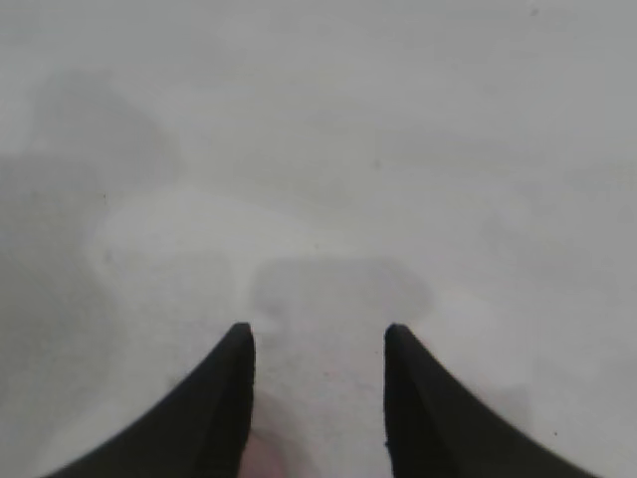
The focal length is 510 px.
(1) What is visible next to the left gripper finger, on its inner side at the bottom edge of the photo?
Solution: A blurry pinkish patch is next to the left gripper finger.
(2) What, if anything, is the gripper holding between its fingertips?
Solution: The gripper does not appear to be holding anything between its fingertips.
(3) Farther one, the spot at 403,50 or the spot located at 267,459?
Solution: the spot at 403,50
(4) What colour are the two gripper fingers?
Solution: Black
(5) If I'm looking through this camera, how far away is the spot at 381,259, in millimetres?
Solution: roughly 235mm
